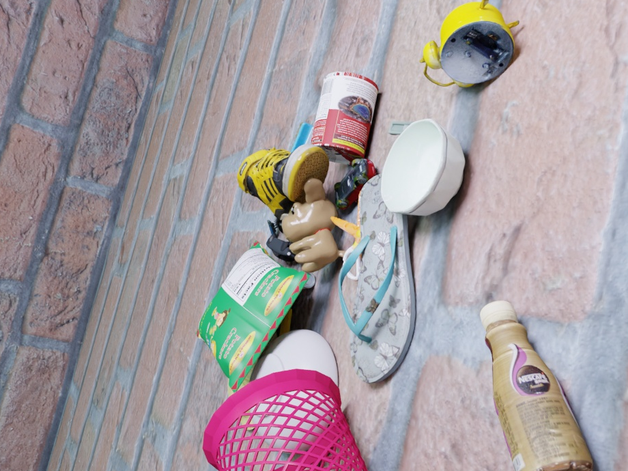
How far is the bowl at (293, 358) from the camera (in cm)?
89.6
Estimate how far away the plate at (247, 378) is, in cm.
106.0
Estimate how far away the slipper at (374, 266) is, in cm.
77.8
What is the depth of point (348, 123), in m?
0.91
